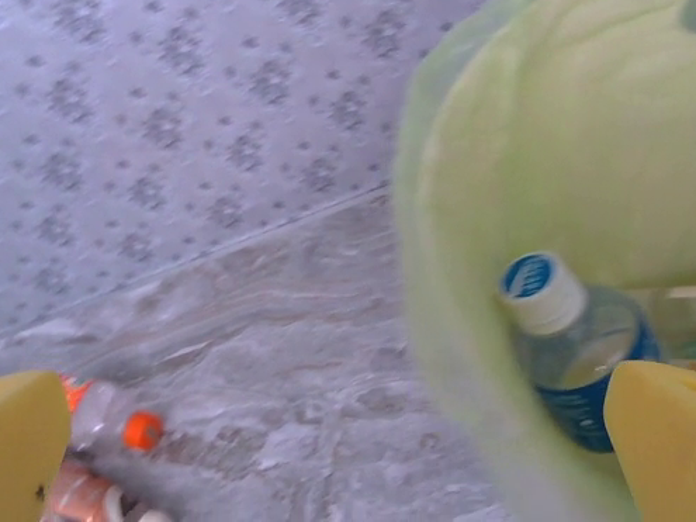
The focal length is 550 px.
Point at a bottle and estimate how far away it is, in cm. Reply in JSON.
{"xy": [577, 331], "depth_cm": 23.2}
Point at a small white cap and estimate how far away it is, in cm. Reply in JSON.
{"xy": [546, 297], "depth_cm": 22.8}
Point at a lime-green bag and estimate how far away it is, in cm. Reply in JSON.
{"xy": [592, 120], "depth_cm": 26.8}
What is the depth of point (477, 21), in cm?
21.9
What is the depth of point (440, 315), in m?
0.14
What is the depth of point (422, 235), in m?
0.16
